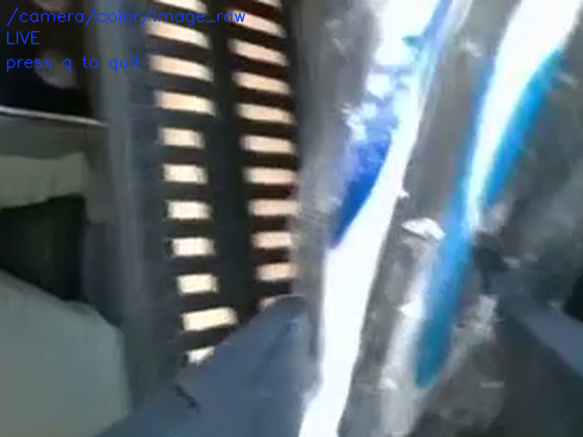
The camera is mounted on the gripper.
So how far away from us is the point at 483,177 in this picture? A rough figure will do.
Approximately 0.09 m
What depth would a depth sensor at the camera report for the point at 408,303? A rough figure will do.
Approximately 0.10 m
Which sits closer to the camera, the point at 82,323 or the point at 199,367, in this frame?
The point at 199,367
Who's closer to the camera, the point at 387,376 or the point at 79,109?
The point at 387,376
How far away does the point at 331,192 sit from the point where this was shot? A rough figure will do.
Approximately 0.09 m
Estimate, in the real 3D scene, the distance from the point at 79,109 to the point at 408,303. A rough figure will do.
Approximately 0.10 m
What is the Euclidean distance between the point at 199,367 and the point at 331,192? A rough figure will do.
Approximately 0.03 m
